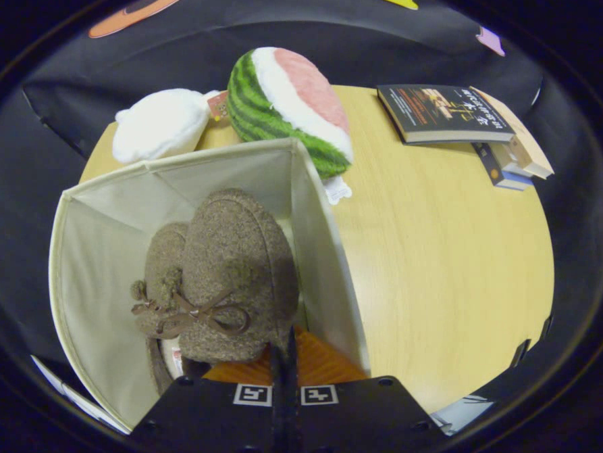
sensor-to-pale wooden counter at (448, 268) distance - 10.1 inches
the point at (447, 207) distance from viewpoint - 11.5 inches
distance from camera to the point at (364, 322) - 9.2 inches
the point at (474, 268) behind the white plush toy at (161, 124) (depth) - 1.7 inches
camera-to-watermelon-slice plush toy at (285, 107) distance - 7.4 inches
the point at (342, 172) distance from viewpoint - 9.6 inches
the point at (364, 131)/the point at (329, 380) farther from lens - the point at (364, 131)
